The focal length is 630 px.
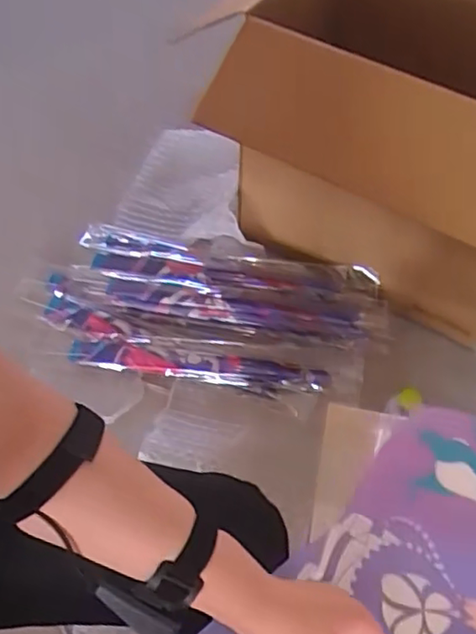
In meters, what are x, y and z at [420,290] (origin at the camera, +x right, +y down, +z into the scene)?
(0.351, -0.051, 1.207)

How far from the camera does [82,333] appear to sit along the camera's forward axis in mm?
1254

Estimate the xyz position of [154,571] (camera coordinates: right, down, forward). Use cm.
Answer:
(-5.8, 17.7, 43.1)

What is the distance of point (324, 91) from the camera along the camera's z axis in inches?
42.56

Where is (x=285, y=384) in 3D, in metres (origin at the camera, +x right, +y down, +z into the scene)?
(0.091, 0.130, 1.195)

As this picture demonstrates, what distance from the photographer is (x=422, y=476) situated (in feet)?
2.073

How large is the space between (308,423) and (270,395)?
0.317 ft

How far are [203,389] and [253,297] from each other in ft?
0.719

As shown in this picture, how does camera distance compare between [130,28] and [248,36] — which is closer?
[248,36]

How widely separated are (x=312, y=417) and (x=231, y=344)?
215mm

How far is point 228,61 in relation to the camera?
3.708ft

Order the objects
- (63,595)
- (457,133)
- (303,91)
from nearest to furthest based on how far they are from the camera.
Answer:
(63,595) → (457,133) → (303,91)

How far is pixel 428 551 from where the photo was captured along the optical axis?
590 mm

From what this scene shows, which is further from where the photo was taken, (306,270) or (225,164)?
(225,164)

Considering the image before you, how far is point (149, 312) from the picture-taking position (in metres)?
1.254

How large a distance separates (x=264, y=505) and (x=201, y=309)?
70.1 cm

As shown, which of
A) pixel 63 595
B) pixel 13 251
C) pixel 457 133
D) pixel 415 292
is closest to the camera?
pixel 63 595

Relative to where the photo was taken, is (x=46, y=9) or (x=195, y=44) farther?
(x=46, y=9)

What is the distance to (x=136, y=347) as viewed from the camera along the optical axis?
1.213 metres

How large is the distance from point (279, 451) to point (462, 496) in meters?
0.515

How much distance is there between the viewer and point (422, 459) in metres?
0.644

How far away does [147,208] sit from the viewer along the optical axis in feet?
4.758

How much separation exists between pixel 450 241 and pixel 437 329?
265 millimetres
